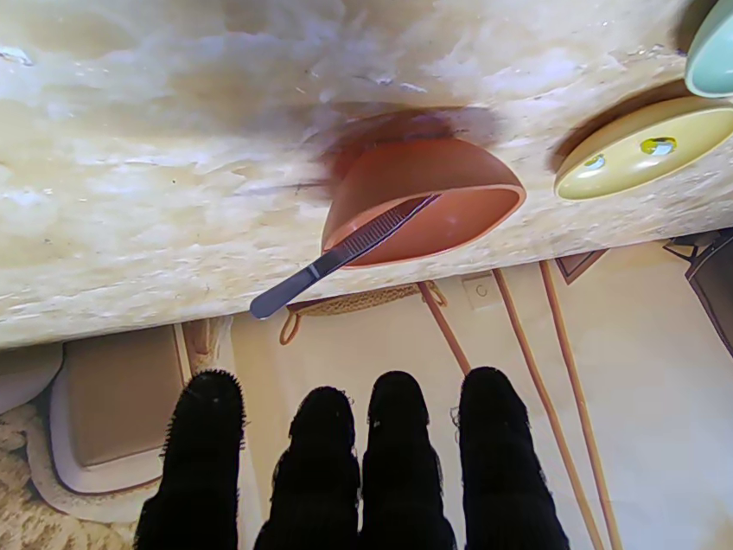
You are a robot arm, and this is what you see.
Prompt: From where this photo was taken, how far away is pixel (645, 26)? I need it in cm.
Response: 17.0 cm

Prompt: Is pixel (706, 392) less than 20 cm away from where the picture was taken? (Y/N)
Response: N

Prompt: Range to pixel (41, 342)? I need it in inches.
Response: 15.6 in

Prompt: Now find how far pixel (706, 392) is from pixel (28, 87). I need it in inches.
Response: 28.4 in

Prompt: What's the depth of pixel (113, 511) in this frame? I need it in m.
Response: 0.371 m

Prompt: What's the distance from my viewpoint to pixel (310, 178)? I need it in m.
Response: 0.233 m

